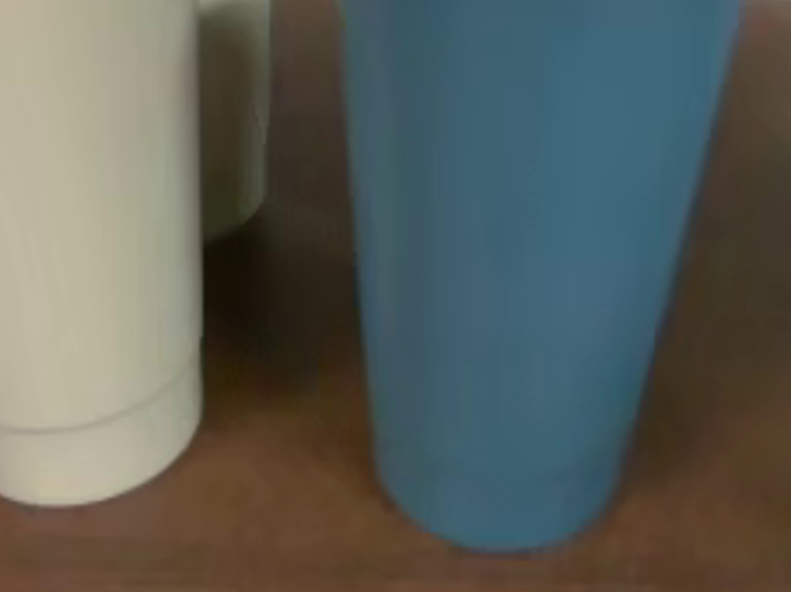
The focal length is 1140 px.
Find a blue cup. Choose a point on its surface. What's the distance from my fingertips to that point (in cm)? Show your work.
Where the fingertips would meet: at (422, 559), depth ≈ 9.5 cm
Blue cup: at (512, 141), depth ≈ 22.2 cm
Ahead = object depth - fingertip depth = 22.2 - 9.5 = 12.7 cm
Right of the fingertips ≈ 1.6 cm
Down from the fingertips ≈ -3.7 cm
Straight-line distance = √(ahead² + right² + down²) = √(12.7² + 1.6² + (-3.7)²) = 13.3 cm
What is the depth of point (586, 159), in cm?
22.3
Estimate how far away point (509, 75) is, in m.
0.21
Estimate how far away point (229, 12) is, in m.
0.36
